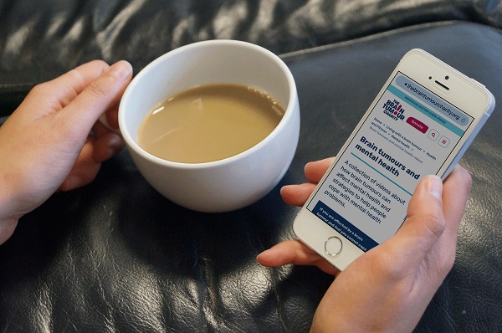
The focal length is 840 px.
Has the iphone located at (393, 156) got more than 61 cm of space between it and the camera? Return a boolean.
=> False
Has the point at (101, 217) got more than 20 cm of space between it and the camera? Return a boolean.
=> True
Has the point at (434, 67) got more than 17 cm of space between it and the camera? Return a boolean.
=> True
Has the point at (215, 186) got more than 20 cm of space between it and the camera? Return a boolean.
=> True
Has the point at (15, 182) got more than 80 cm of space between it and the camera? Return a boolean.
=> False
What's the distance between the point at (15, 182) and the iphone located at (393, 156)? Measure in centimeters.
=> Approximately 19.4 cm
